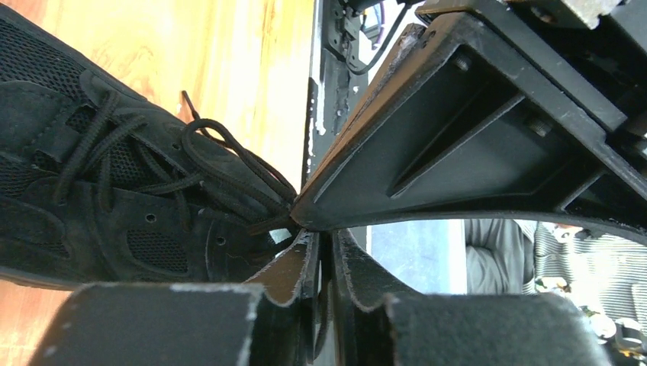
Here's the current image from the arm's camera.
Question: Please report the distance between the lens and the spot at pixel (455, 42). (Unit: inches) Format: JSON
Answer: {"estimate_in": 3}

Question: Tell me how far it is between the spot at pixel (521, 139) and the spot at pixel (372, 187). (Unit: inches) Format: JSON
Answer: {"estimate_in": 2}

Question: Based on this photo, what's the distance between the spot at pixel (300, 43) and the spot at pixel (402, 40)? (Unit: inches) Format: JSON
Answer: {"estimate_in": 11}

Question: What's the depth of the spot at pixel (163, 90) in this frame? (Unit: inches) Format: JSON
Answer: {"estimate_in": 9}

